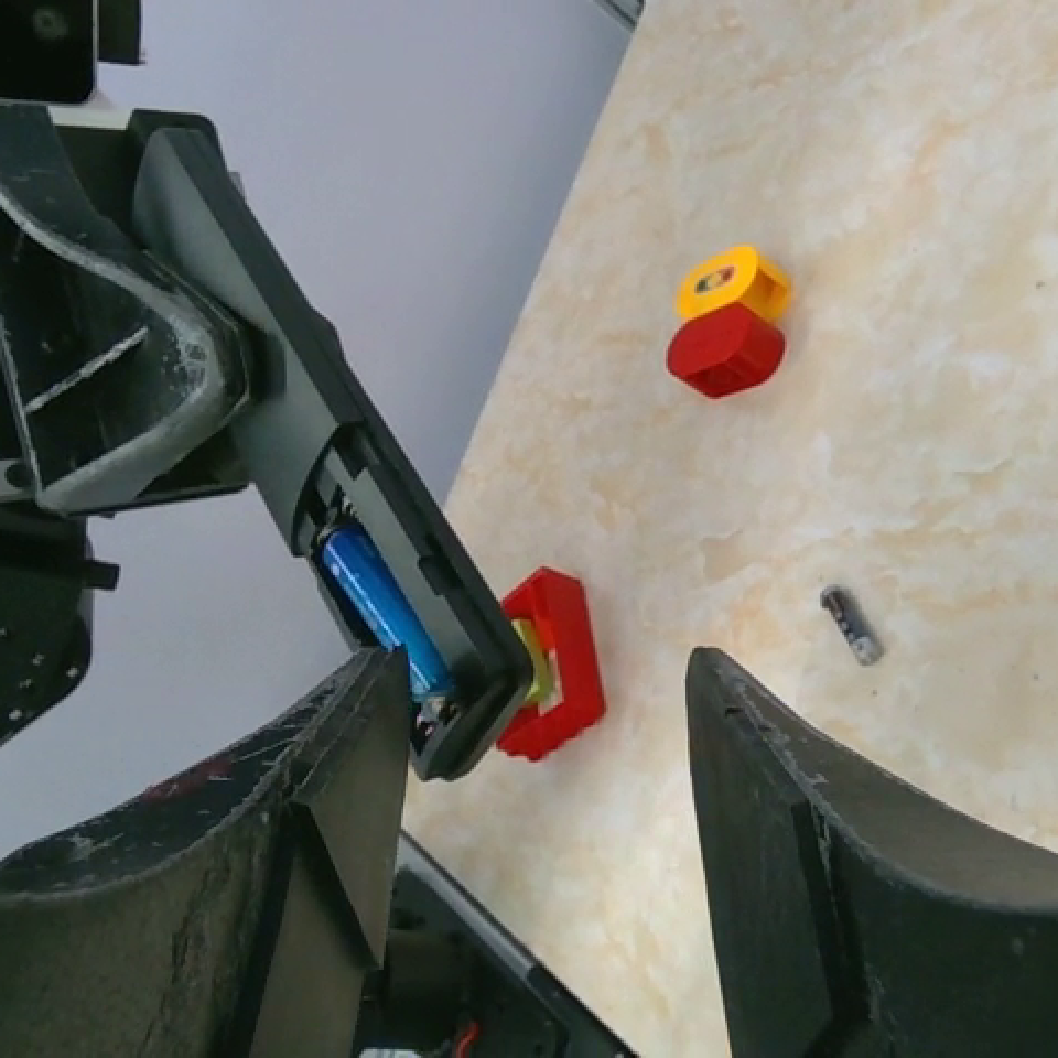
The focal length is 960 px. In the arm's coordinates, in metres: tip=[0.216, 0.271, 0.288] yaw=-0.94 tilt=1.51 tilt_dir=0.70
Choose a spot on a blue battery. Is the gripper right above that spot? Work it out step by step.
Blue battery: at (349, 552)
Spot straight below the gripper: (541, 666)
Error right in the image: about -0.027 m
Error up in the image: about 0.026 m
Image right, in the arm's axes = (cos(yaw), sin(yaw)) = (cos(-0.94), sin(-0.94)) = (0.590, -0.808)
Image up, in the arm's axes = (-sin(yaw), cos(yaw)) = (0.808, 0.590)
Move = error right * image right + error up * image up = -0.027 * (0.590, -0.808) + 0.026 * (0.808, 0.590) = (0.005, 0.037) m
Goal = tip + move = (0.216, 0.271) + (0.005, 0.037) = (0.221, 0.308) m
Length of the move = sqrt(0.005^2 + 0.037^2) = 0.037 m
Lined up (within 0.02 m)? 0.037 >= 0.02, so no
